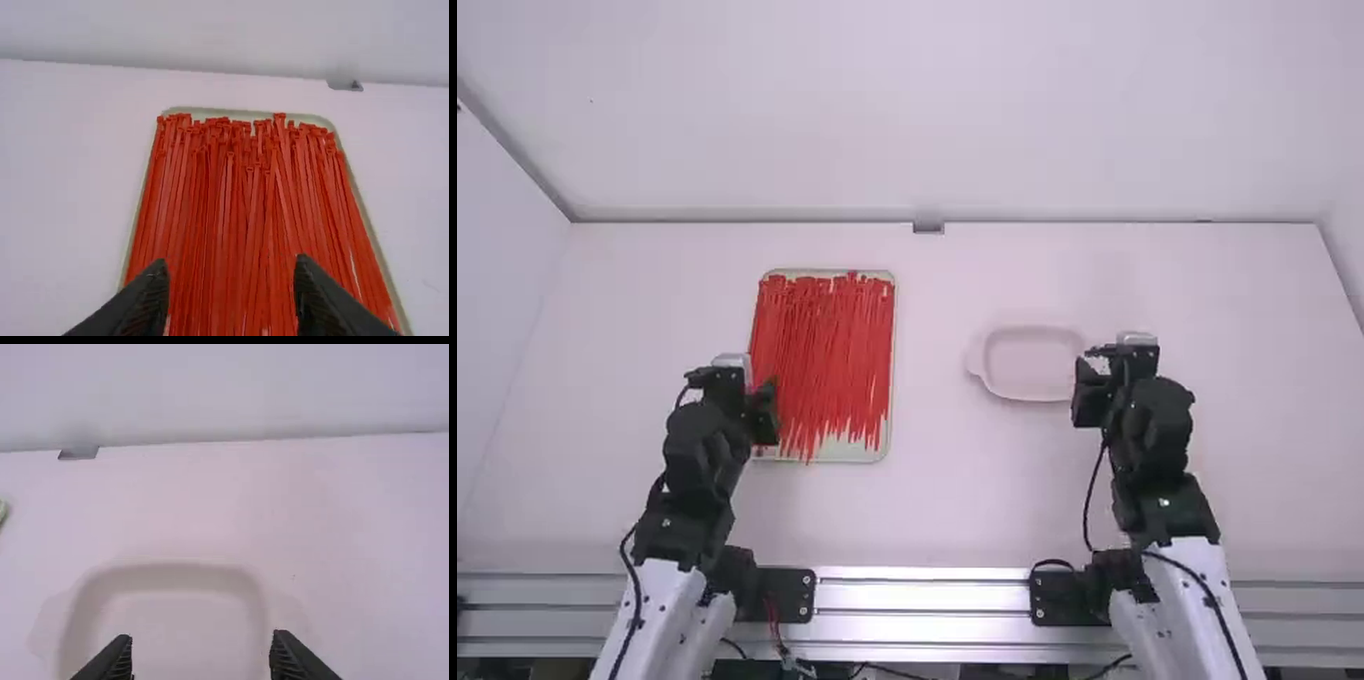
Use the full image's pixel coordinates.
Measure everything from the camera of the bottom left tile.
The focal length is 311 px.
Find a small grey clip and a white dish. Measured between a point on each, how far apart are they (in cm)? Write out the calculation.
Small grey clip: pixel (78, 454), depth ~ 52.4 cm
White dish: pixel (162, 631), depth ~ 30.8 cm
Offset in the image plane ~ 29.0 cm
Depth offset = 52.4 - 30.8 = 21.6 cm
Total distance = sqrt(offset in the image plane**2 + depth offset**2) = sqrt(29.0**2 + 21.6**2) = 36.2 cm
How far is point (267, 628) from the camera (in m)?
0.280
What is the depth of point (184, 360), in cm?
43.2
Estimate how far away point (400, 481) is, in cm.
42.6
